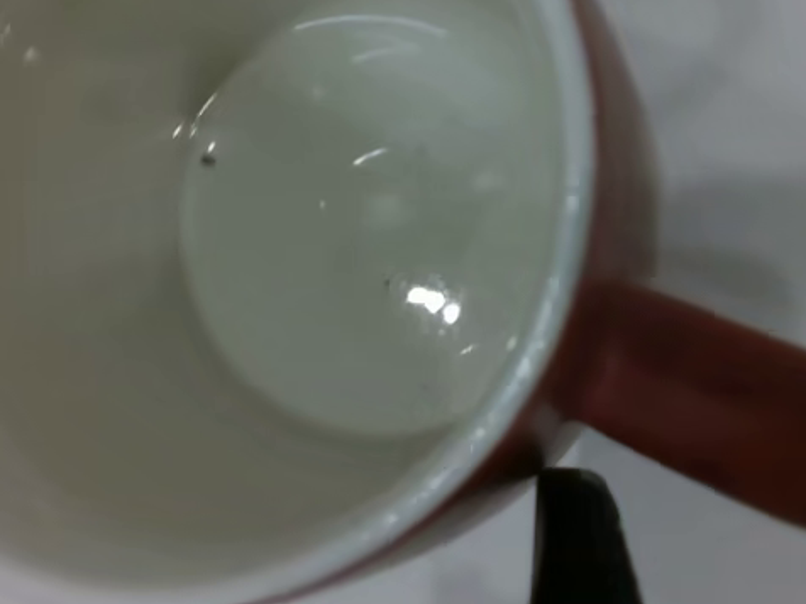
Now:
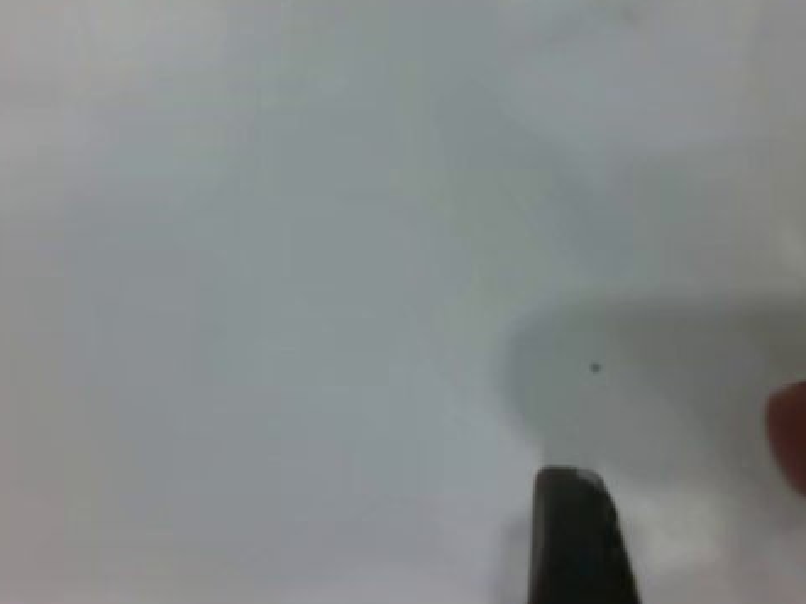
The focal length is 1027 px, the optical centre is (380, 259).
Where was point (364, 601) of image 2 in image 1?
out of view
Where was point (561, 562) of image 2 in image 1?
on the gripper
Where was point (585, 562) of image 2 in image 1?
on the gripper
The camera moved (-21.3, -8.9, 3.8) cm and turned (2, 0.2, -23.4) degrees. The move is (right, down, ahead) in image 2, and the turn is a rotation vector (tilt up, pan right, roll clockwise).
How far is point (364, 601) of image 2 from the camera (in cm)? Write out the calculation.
Match in image 1: out of view, so can't triangulate
Estimated depth ≈ 16.4 cm
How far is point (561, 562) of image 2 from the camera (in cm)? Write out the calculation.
Match in image 1: it moves with the camera, so can't triangulate
Estimated depth ≈ 10.1 cm
